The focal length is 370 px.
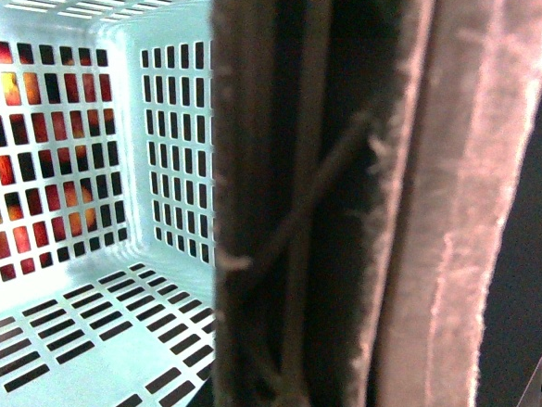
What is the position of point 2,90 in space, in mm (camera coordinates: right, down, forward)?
(-188, -79, 260)

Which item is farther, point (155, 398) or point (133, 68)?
point (133, 68)

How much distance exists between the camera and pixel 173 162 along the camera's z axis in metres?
0.326

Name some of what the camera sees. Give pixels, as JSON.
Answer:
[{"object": "brown handle", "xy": [290, 221]}]

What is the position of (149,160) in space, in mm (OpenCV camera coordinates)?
(-111, -39, 340)

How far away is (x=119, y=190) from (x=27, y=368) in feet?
0.532

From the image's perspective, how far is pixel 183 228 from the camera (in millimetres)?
342

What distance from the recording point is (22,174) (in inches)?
11.08

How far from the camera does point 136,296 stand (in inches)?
12.25

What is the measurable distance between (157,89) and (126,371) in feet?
0.713

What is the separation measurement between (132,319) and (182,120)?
0.163 m

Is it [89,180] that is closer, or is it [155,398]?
[155,398]

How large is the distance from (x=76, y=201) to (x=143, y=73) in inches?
4.84

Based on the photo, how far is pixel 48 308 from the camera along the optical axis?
29.4 cm

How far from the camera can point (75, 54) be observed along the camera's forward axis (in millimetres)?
288

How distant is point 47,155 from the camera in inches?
11.46

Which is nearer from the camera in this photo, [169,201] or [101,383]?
[101,383]

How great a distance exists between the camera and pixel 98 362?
0.808ft
